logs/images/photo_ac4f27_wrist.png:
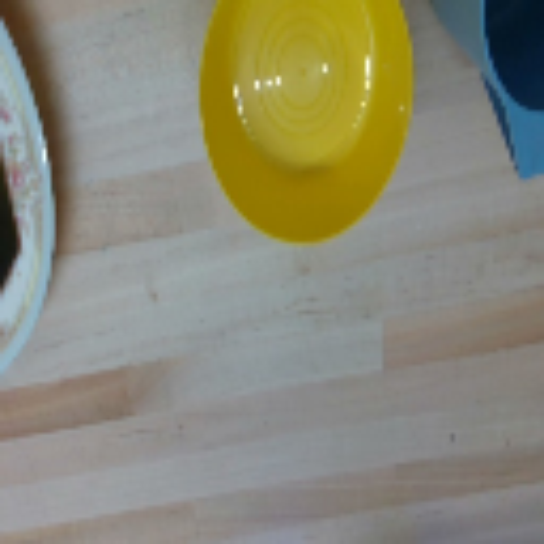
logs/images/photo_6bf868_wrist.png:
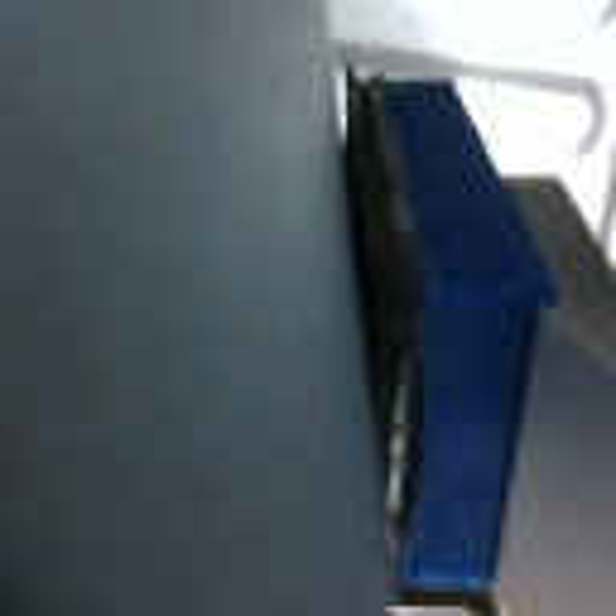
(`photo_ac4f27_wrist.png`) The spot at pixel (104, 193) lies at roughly 34.7 cm from the camera.
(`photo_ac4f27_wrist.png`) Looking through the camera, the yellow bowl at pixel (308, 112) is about 33.1 cm away.
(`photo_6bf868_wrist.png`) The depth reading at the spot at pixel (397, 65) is 25.5 cm.
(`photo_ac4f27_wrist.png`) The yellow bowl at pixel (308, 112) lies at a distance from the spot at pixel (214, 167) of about 7.0 cm.
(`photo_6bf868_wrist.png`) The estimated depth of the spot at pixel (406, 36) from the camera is 25.1 cm.
